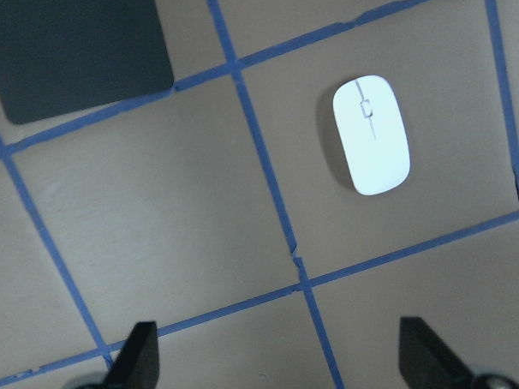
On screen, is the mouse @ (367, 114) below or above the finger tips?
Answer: In the frame, the mouse @ (367, 114) is above the finger tips.
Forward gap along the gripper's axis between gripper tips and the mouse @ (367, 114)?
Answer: 8.5 in from the fingertips.
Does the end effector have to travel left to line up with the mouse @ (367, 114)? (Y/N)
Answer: N.
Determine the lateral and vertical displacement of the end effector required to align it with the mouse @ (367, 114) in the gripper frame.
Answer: You'd move 3.9 in right and 3.8 in up.
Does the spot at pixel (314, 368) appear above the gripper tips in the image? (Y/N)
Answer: N.
